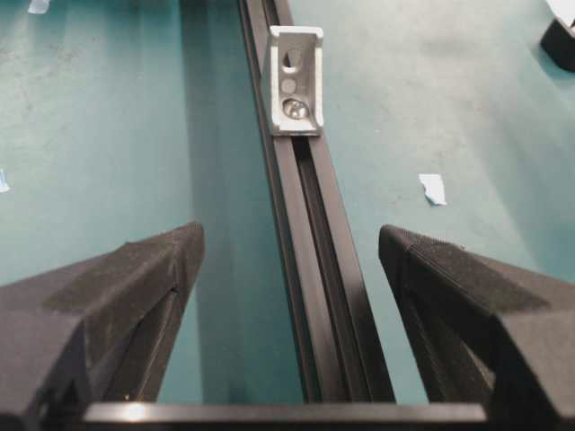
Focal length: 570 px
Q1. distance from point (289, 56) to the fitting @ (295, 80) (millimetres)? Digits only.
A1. 10

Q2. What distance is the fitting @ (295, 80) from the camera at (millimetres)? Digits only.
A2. 211

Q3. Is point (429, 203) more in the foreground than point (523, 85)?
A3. yes

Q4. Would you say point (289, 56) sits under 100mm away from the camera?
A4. no

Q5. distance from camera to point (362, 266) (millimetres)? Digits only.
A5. 216

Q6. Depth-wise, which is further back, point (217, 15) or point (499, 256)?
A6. point (217, 15)

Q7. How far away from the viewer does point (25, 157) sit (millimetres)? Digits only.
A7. 223

